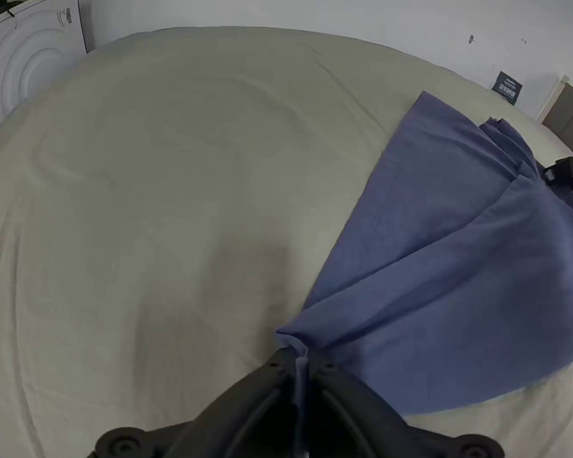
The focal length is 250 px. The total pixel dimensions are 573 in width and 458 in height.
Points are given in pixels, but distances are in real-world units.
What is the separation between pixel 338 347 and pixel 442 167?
0.212 m

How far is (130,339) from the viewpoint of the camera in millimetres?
113

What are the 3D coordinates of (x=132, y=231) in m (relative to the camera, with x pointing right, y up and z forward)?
(-0.106, 0.000, 0.148)

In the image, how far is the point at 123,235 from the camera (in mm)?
146

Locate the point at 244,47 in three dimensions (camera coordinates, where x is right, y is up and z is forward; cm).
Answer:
(-9.4, 38.6, 42.8)

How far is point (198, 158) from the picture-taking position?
0.191m

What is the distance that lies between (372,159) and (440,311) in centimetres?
14.1

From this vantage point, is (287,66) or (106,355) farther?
(287,66)

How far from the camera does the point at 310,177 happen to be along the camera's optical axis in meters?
0.186

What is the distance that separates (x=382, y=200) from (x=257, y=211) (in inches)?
3.84

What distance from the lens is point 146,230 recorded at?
5.88 inches

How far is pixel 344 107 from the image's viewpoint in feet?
0.871

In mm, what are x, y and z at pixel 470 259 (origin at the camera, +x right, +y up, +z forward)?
(147, -22, 158)

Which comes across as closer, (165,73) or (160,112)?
(160,112)

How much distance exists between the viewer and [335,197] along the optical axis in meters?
0.178

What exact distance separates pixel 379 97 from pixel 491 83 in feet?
3.421

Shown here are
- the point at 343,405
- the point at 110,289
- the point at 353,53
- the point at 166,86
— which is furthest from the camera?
the point at 353,53

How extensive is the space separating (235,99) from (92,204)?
0.607 ft

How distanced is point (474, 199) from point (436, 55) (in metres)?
0.971

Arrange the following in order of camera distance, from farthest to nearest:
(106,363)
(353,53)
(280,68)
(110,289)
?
1. (353,53)
2. (280,68)
3. (110,289)
4. (106,363)

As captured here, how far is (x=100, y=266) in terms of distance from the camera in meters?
0.132

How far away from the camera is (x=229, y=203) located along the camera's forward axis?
16.7 cm

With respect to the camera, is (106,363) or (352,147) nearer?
(106,363)
